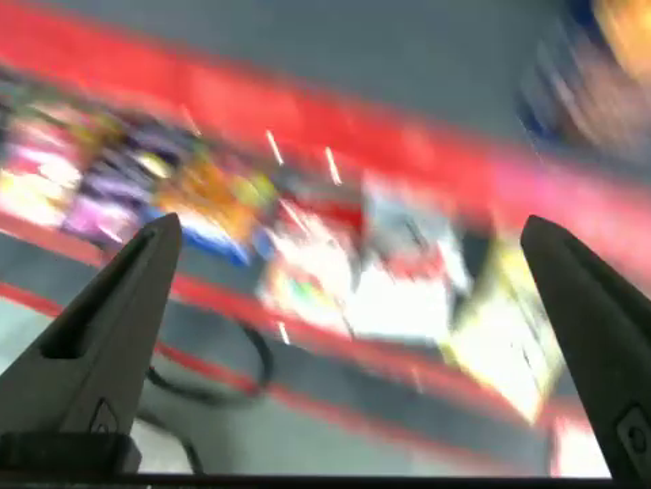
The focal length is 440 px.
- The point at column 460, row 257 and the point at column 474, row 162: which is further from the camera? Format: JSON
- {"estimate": "point at column 460, row 257"}
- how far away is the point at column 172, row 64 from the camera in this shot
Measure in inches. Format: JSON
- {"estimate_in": 9.9}
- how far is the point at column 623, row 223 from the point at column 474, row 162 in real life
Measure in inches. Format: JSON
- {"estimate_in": 3.6}
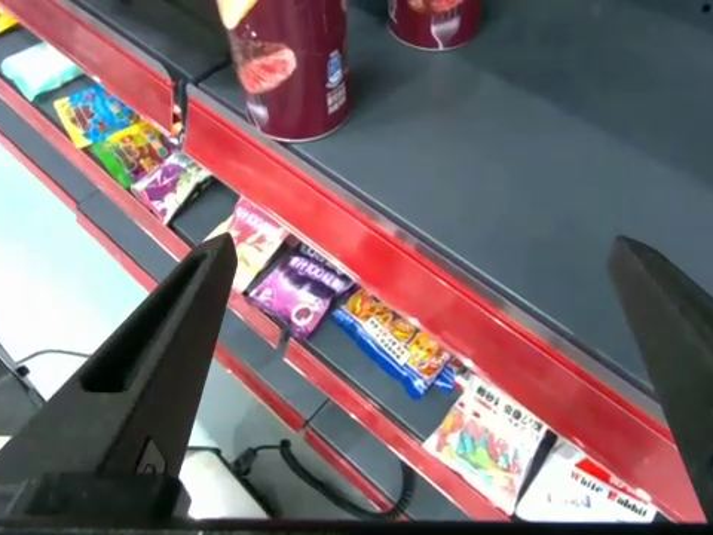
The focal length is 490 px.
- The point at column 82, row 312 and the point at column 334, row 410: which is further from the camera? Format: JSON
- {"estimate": "point at column 82, row 312"}
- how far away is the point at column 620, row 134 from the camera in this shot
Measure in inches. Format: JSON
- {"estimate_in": 11.6}
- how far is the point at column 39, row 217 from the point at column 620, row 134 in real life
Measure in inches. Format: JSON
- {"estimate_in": 59.5}
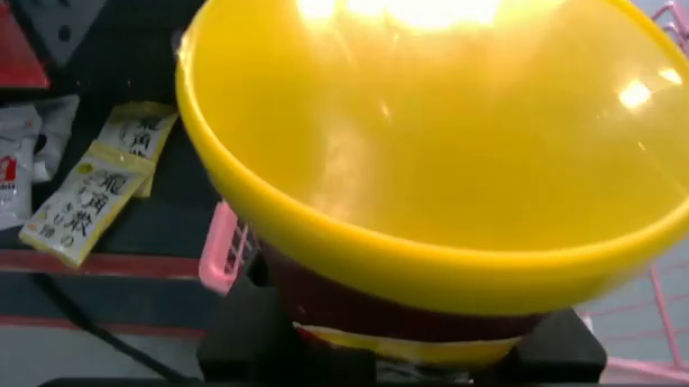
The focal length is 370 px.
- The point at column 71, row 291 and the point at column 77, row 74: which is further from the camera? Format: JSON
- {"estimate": "point at column 71, row 291"}
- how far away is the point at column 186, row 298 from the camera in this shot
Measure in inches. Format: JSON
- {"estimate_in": 36.3}
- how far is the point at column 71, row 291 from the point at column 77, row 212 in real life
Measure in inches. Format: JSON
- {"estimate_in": 20.8}
